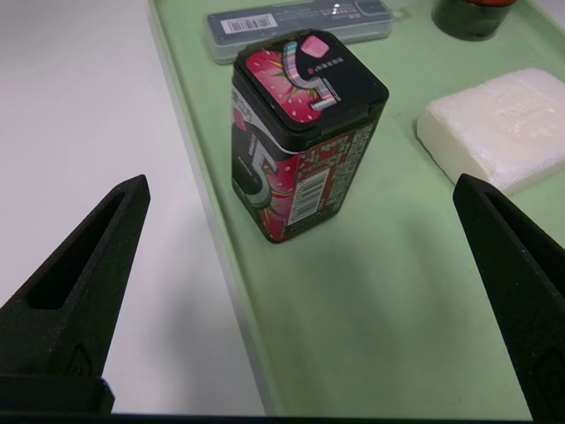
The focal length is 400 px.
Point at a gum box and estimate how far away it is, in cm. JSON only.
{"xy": [303, 134], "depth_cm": 12.4}
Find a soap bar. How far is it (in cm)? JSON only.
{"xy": [512, 126], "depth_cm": 21.0}
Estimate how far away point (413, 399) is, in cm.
16.1
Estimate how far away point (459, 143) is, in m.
0.205
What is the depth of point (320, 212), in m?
0.183
